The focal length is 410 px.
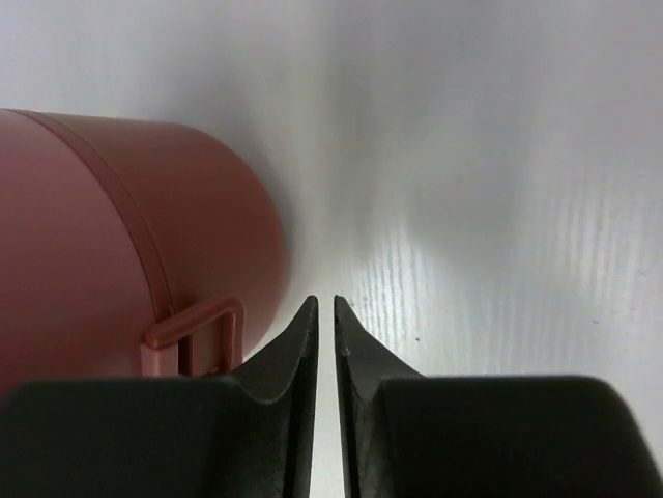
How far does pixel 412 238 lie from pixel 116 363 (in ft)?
0.43

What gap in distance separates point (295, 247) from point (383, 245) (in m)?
0.05

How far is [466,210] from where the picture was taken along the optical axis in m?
0.18

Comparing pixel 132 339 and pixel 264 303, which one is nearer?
pixel 132 339

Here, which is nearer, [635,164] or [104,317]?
[104,317]

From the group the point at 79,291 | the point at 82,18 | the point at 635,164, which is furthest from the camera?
the point at 82,18

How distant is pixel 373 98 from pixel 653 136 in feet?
0.35

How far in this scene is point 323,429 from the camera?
242 millimetres

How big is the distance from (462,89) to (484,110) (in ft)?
0.04

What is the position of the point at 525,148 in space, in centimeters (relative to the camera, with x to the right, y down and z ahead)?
(7.9, -4.0, 16.1)

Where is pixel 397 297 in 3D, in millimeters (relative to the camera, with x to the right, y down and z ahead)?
(33, 23, 201)

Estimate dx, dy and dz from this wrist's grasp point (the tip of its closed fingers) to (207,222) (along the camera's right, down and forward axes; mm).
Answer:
(-46, -32, 11)

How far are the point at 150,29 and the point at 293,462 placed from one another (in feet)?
0.80

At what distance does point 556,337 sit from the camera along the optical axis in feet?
0.57

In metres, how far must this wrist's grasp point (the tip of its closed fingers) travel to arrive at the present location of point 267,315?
0.07

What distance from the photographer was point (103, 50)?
246mm

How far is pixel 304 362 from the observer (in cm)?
9.5

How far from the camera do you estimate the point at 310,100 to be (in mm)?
196

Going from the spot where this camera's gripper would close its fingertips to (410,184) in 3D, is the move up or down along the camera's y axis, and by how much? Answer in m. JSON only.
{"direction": "up", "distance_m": 0.051}

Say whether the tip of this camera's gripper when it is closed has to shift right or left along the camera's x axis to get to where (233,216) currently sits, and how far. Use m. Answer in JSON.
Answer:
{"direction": "left", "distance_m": 0.040}

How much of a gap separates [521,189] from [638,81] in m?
0.05

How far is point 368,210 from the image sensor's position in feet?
0.64

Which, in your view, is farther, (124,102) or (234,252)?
(124,102)

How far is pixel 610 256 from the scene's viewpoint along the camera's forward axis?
15.7 cm

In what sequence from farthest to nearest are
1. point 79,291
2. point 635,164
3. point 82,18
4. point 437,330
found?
point 82,18
point 437,330
point 635,164
point 79,291

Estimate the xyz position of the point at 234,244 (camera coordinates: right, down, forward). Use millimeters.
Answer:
(-40, -2, 171)

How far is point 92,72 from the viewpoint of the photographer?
0.833 ft
